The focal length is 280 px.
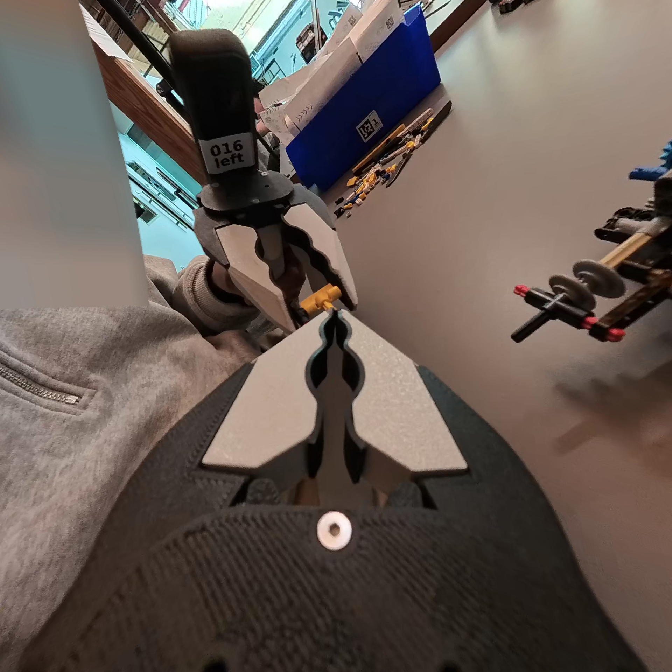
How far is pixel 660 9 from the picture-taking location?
0.224 metres

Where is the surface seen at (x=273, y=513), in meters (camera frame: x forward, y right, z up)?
(0.052, -0.012, -0.033)

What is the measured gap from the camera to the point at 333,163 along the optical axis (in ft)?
1.737

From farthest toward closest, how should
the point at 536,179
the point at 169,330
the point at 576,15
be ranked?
the point at 576,15
the point at 169,330
the point at 536,179

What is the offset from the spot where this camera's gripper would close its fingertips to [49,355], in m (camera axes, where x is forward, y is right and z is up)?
(0.028, -0.183, -0.027)

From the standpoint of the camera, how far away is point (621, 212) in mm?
129

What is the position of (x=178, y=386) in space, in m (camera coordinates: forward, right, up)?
(0.223, -0.125, -0.040)

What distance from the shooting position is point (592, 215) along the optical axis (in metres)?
0.163

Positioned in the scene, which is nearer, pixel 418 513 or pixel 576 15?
pixel 418 513

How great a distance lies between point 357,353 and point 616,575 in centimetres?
10.7

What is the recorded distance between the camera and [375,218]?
13.59 inches

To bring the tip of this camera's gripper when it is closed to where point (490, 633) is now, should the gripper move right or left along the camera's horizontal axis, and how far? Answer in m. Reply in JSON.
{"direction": "right", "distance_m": 0.022}

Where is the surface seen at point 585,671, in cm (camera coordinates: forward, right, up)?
(3.6, 3.2, -4.3)

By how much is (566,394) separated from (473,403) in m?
0.039

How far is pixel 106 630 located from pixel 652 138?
297 mm

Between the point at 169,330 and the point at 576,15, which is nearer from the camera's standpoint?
the point at 169,330

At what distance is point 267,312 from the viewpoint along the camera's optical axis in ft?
0.554

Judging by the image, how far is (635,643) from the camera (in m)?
0.080

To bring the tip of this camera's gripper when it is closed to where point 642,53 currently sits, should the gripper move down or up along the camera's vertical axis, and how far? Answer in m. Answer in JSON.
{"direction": "up", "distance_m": 0.196}

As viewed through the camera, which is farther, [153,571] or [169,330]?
[169,330]

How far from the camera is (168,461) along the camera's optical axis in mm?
65

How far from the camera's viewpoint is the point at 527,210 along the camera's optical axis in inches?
7.75

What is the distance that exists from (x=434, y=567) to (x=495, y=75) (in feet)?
1.685

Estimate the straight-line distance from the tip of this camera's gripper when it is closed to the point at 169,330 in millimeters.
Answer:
203

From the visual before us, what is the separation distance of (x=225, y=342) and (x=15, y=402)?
162 millimetres

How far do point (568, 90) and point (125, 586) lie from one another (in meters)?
0.393

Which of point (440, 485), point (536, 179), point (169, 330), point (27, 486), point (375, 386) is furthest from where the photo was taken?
point (169, 330)
